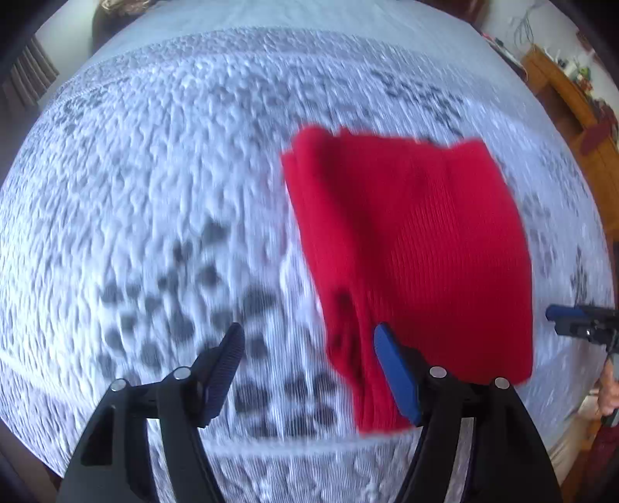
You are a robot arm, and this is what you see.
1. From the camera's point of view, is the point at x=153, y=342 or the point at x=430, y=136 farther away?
The point at x=430, y=136.
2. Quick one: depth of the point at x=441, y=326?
About 6.0 inches.
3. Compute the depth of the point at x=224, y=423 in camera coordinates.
About 5.5 inches.
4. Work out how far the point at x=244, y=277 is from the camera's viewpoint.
About 7.0 inches.
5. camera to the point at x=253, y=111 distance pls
About 9.1 inches.
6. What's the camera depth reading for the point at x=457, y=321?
About 6.0 inches.
